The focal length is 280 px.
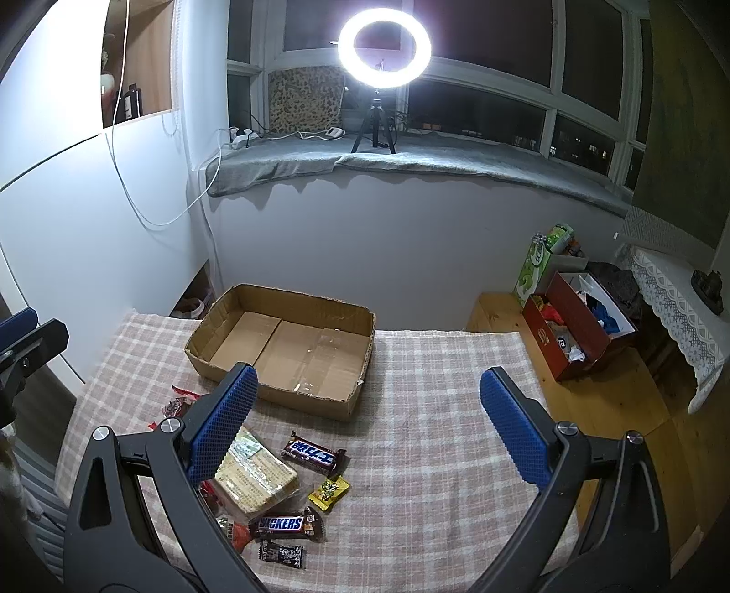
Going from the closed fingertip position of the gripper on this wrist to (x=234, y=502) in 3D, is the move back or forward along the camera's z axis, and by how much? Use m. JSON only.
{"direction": "forward", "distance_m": 0.073}

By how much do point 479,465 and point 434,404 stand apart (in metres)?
0.111

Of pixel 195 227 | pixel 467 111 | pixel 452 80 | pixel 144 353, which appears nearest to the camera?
pixel 144 353

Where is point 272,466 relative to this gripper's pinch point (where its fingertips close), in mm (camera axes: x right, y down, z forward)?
(-104, 158, 121)

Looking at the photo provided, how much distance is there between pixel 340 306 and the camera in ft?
1.430

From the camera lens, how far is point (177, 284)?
0.677 metres

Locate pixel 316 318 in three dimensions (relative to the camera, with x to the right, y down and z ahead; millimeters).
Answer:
(-82, 49, 457)

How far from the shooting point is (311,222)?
792mm

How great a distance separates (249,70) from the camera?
0.903 meters

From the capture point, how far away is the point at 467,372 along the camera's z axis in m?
0.403

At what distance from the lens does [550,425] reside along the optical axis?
6.7 centimetres

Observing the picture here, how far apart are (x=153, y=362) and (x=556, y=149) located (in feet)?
6.491

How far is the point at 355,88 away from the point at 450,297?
1.047 metres

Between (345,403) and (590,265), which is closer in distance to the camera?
(345,403)

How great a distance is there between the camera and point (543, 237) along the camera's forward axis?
77.0cm

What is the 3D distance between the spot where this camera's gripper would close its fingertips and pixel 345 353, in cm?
30.0

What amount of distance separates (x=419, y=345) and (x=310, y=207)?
0.513 meters

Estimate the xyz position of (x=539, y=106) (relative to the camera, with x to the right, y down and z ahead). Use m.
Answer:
(0.966, -1.018, 1.100)

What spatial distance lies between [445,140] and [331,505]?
50.68 inches

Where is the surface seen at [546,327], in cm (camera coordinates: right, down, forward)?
(53.6, 11.7, 71.1)

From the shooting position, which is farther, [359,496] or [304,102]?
[304,102]

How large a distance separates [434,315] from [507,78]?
1303mm

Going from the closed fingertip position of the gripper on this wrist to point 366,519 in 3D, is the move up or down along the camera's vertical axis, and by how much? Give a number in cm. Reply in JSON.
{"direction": "down", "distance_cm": 22.0}

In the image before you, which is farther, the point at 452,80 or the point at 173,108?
the point at 452,80

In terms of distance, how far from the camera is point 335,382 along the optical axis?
37.7 cm

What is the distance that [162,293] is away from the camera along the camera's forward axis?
1.995 ft

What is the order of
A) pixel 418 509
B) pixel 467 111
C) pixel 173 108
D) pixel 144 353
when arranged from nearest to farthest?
pixel 418 509, pixel 144 353, pixel 173 108, pixel 467 111
